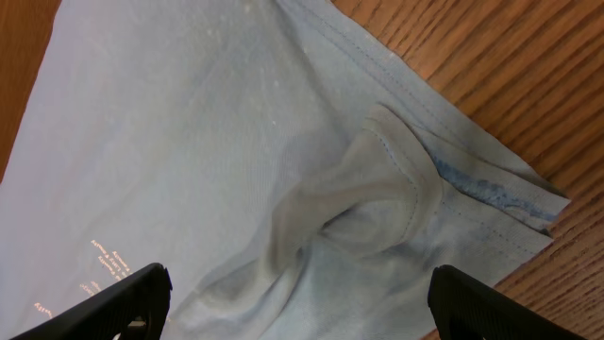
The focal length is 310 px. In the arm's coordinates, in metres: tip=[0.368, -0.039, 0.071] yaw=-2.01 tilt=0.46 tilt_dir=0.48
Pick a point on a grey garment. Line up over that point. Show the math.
Grey garment: at (202, 98)
Going straight down, the gripper lands at: (353, 212)
Offset right in the image ≈ -0.100 m
Offset up in the image ≈ 0.063 m
Image right, in the arm's axes = (cos(yaw), sin(yaw)) = (cos(-2.01), sin(-2.01)) = (-0.425, -0.905)
Image up, in the arm's axes = (-sin(yaw), cos(yaw)) = (0.905, -0.425)
Move = offset right × image right + offset up × image up = -0.100 × (-0.425, -0.905) + 0.063 × (0.905, -0.425) = (0.100, 0.064) m
Target = tip + move = (0.368, -0.039) + (0.100, 0.064) = (0.468, 0.025) m
Length of the move = √(0.100² + 0.064²) = 0.119 m
Lined up already (within 0.02 m)? 0.119 ≥ 0.02, so no
